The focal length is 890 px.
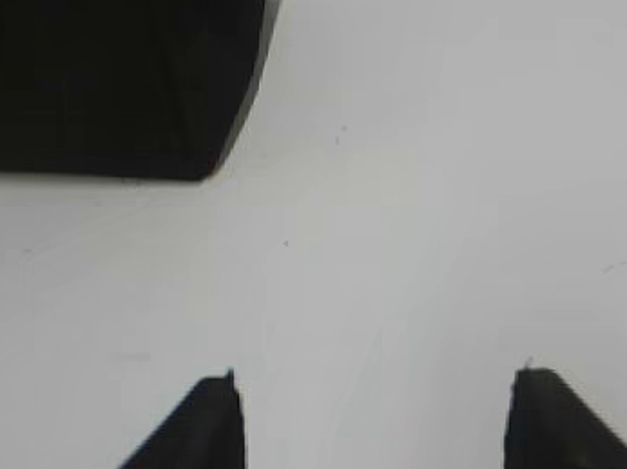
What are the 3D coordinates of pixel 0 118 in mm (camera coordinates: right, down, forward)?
(-140, -52, 419)

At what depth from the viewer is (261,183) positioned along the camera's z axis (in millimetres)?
425

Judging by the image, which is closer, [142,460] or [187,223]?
[142,460]

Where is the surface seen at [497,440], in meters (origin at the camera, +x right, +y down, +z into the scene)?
(0.072, 0.081, 0.341)

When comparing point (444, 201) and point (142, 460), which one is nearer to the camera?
point (142, 460)

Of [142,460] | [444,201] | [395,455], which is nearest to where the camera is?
[142,460]

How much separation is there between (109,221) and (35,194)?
1.62 inches

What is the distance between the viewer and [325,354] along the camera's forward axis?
1.219 ft

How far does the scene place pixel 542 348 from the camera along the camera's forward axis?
0.361 meters

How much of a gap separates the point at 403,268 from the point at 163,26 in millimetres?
142

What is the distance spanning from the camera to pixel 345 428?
1.157ft

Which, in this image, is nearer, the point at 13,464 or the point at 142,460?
the point at 142,460

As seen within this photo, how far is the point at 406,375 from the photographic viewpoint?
0.361 metres

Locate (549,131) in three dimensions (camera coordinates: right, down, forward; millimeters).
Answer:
(113, -50, 421)

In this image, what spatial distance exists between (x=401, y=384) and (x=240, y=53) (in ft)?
0.619

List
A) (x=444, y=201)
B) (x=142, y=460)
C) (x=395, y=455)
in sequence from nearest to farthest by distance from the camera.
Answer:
(x=142, y=460), (x=395, y=455), (x=444, y=201)

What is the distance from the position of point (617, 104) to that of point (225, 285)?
0.679 feet

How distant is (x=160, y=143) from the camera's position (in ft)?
1.352

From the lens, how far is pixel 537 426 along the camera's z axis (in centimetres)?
10.1

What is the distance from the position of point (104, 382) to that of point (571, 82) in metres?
0.262

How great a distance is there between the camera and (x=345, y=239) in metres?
0.401

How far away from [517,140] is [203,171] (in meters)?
0.149

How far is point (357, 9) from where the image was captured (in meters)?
0.482
